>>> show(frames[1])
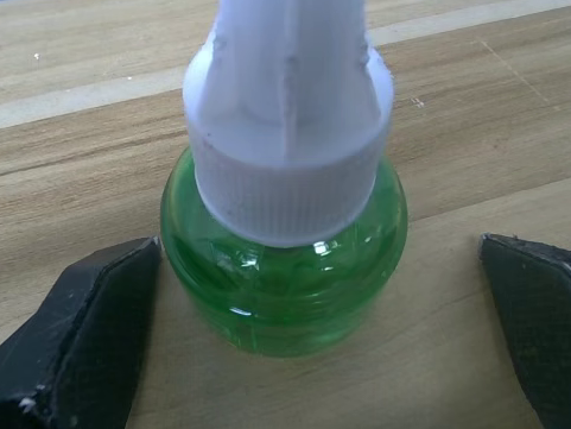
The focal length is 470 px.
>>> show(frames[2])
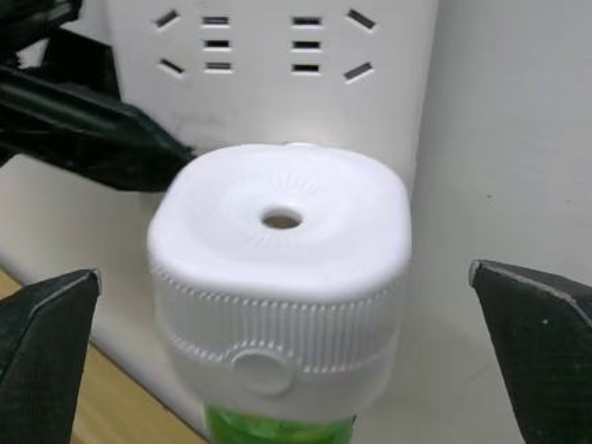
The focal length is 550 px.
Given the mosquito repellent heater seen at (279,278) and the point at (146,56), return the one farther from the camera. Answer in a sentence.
The point at (146,56) sits farther back.

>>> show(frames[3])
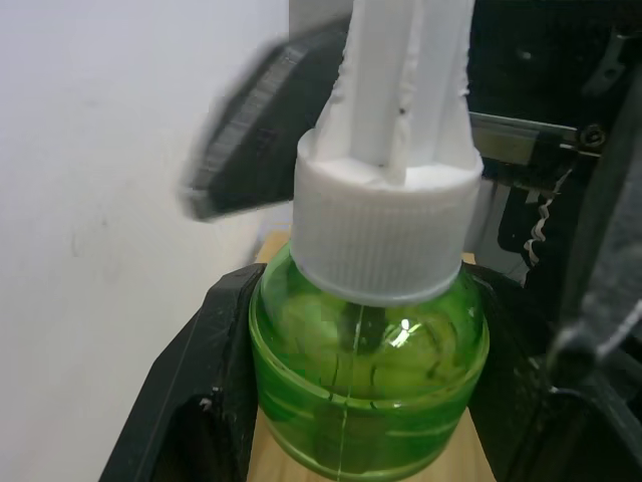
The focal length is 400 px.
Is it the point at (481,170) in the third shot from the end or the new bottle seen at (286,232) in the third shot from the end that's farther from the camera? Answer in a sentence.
The point at (481,170) in the third shot from the end is more distant.

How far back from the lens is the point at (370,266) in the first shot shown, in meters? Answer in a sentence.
I'd estimate 0.079 meters.

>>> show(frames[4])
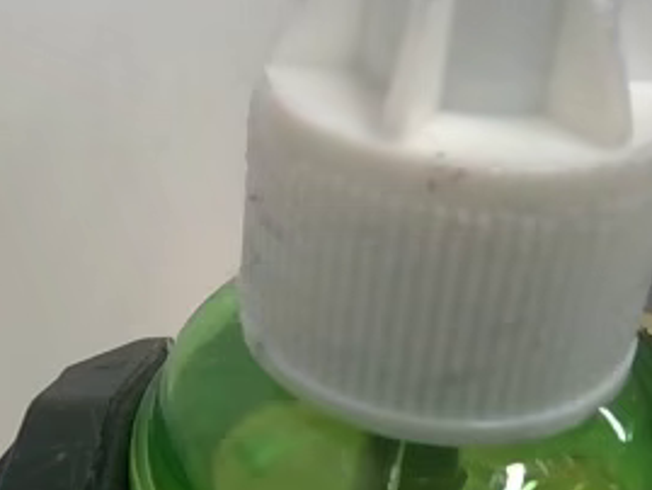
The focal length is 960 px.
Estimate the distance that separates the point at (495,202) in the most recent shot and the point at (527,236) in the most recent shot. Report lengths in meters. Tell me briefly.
Best guess: 0.003 meters.

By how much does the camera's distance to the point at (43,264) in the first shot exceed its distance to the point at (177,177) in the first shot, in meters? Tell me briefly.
0.021 meters more distance.

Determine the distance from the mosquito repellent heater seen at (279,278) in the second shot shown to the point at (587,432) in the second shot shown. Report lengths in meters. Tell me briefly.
About 0.053 meters apart.

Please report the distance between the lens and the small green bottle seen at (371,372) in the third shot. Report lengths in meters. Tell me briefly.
0.062 meters, roughly.

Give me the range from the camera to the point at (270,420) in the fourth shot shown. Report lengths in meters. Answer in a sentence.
I'd say 0.065 meters.

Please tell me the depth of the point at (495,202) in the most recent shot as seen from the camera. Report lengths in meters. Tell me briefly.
Roughly 0.055 meters.

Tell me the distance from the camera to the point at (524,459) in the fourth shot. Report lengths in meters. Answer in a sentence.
It's roughly 0.063 meters from the lens.

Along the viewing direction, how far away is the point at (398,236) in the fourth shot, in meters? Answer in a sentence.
The depth is 0.056 meters.

